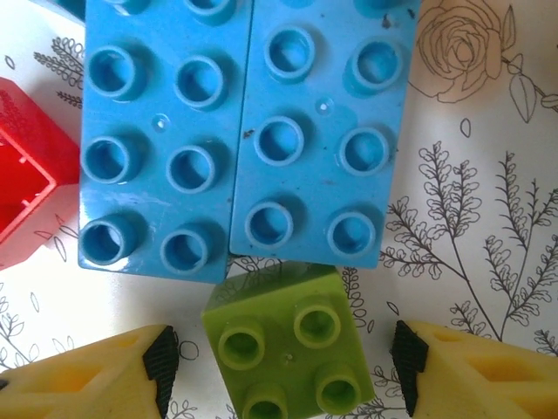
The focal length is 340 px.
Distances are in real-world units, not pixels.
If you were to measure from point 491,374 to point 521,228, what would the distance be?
0.132 ft

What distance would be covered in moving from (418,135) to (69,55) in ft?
0.29

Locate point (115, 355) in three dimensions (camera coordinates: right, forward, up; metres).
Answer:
(-0.035, 0.072, -0.031)

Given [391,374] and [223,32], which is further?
[391,374]

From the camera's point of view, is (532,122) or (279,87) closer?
(279,87)

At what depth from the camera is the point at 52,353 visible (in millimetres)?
94

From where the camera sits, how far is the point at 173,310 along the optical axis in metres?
0.09

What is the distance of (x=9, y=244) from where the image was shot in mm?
69

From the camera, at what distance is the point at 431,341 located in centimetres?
7.6

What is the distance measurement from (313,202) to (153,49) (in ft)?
0.14

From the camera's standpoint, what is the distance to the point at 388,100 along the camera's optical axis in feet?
0.22

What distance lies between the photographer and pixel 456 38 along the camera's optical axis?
83mm

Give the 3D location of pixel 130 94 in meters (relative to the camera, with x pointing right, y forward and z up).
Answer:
(-0.028, 0.063, 0.021)

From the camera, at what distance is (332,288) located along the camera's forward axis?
72 millimetres

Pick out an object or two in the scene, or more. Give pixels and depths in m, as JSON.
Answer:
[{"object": "lime green brick", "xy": [283, 345], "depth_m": 0.073}, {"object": "red brick", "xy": [26, 175], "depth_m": 0.083}]

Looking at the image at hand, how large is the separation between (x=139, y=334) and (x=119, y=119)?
2.00 inches

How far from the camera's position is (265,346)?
73mm
